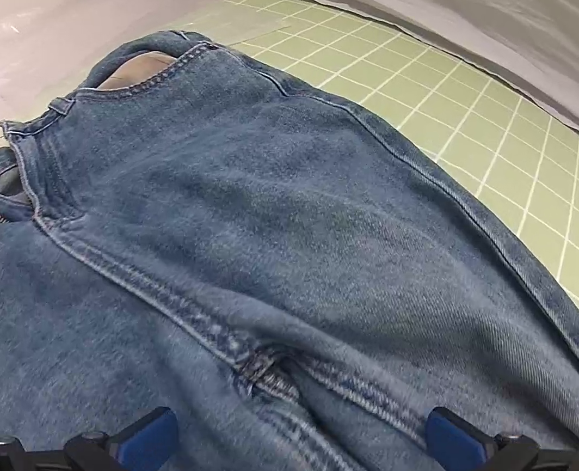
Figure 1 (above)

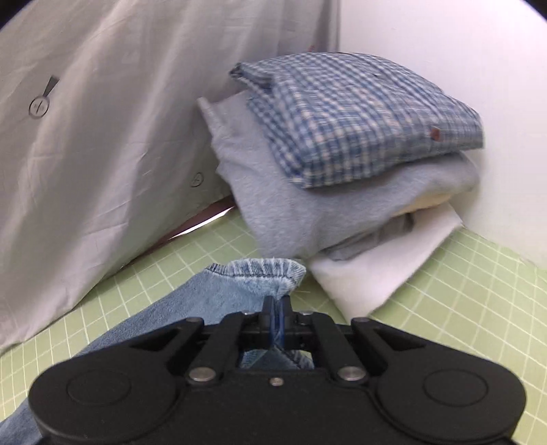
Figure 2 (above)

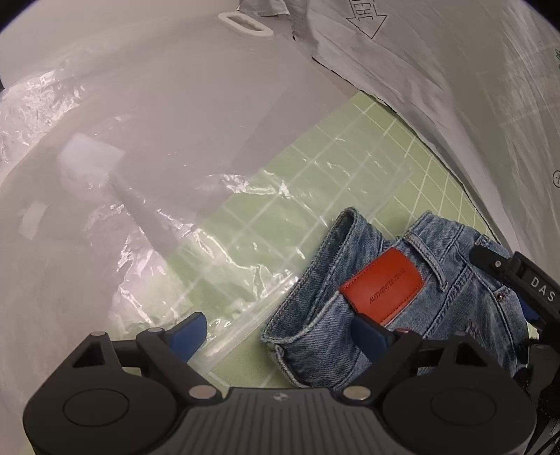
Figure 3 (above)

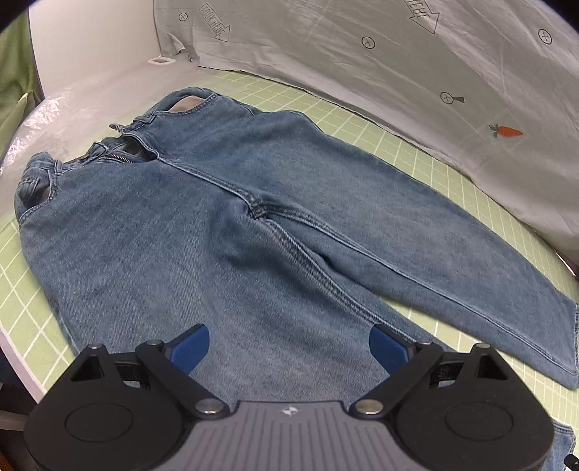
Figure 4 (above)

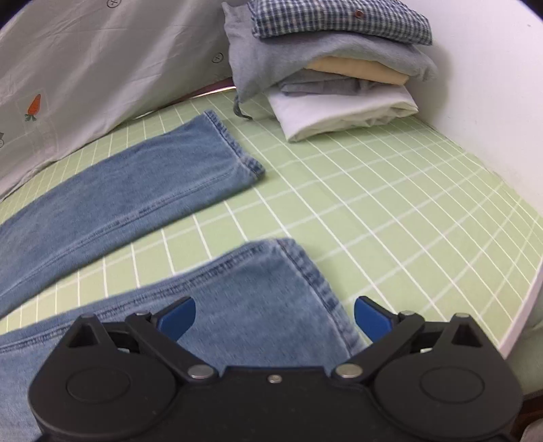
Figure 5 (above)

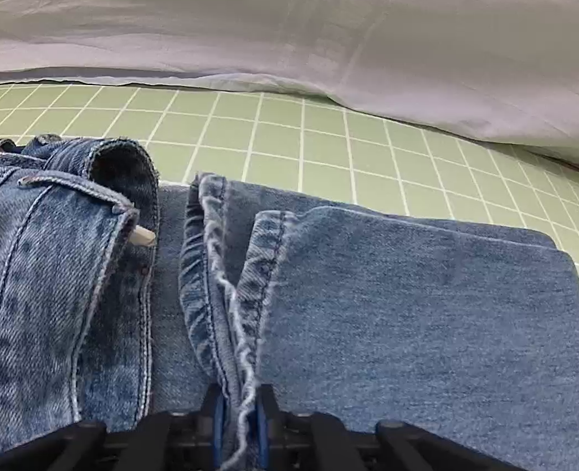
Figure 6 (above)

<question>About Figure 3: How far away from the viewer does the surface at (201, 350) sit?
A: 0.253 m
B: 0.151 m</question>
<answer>B</answer>
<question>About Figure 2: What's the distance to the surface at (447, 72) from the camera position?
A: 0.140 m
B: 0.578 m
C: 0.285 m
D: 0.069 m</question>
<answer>C</answer>
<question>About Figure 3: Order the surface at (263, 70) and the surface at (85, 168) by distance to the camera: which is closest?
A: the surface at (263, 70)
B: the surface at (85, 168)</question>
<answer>B</answer>
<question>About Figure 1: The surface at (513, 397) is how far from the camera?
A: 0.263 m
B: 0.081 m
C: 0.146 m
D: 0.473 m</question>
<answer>C</answer>
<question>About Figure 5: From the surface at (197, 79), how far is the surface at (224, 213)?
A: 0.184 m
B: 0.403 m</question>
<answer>B</answer>
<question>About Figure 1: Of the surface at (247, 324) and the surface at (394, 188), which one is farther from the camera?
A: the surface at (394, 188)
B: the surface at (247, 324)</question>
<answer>A</answer>
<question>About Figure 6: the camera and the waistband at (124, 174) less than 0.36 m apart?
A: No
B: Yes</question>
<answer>B</answer>
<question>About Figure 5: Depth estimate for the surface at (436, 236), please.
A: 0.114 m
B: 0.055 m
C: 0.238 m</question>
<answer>C</answer>
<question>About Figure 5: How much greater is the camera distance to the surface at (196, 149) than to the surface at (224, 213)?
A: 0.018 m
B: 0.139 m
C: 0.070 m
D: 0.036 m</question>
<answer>C</answer>
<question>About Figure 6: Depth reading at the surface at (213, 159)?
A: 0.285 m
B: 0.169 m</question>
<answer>A</answer>
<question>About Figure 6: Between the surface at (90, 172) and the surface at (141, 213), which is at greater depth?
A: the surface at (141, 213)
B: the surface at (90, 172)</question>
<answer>A</answer>
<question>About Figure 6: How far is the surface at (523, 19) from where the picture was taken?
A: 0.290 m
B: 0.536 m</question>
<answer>A</answer>
